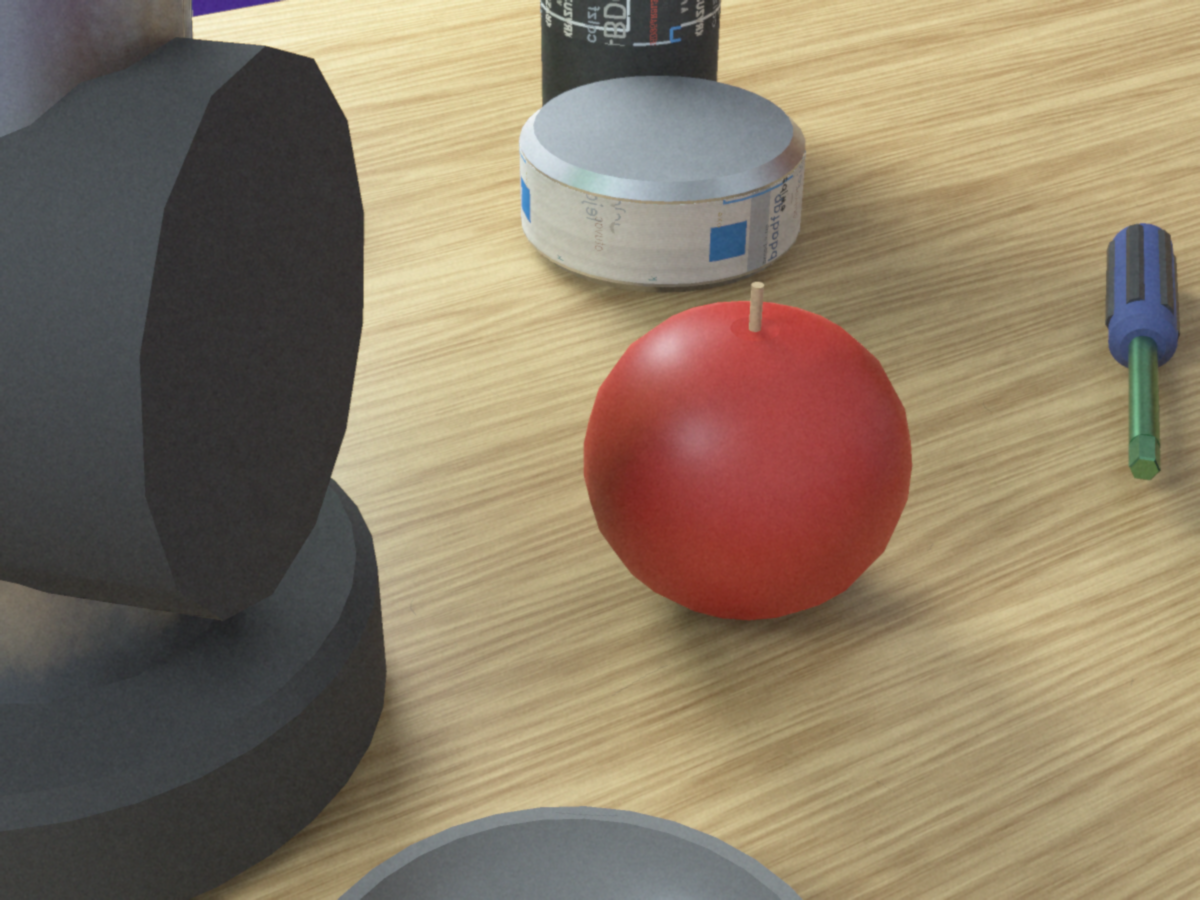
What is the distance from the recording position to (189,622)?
31.5cm

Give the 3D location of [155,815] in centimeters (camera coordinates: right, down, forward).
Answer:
(-7.5, 6.2, 29.3)

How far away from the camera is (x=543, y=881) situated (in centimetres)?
30.1

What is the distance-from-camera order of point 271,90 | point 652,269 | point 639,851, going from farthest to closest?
point 652,269 > point 639,851 > point 271,90

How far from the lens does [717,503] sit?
339mm

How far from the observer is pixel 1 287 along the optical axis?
0.25 meters

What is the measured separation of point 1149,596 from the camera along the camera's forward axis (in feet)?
1.26

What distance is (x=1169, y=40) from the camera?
0.67 metres

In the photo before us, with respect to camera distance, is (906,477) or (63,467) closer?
(63,467)

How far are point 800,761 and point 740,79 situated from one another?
0.35 m

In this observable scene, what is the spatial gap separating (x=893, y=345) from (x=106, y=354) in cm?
27.6

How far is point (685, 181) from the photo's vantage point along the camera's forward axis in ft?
1.57

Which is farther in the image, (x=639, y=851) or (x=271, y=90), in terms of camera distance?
(x=639, y=851)

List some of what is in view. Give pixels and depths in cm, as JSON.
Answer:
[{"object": "can", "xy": [661, 183], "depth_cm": 47.9}]

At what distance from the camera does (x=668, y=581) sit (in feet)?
1.16

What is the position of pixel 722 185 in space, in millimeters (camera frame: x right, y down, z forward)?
(34, -74, 482)

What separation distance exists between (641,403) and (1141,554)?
0.429ft

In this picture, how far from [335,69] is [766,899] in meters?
0.43
